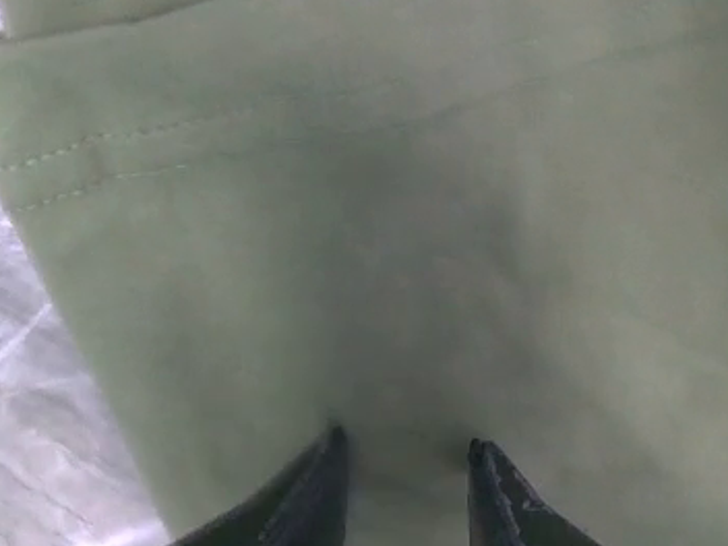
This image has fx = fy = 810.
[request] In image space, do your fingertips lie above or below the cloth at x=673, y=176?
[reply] below
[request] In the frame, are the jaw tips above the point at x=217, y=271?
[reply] no
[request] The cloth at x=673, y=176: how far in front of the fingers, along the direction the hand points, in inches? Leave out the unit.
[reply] 1.5
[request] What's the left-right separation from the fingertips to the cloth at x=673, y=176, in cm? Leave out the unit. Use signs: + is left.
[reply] -4.8
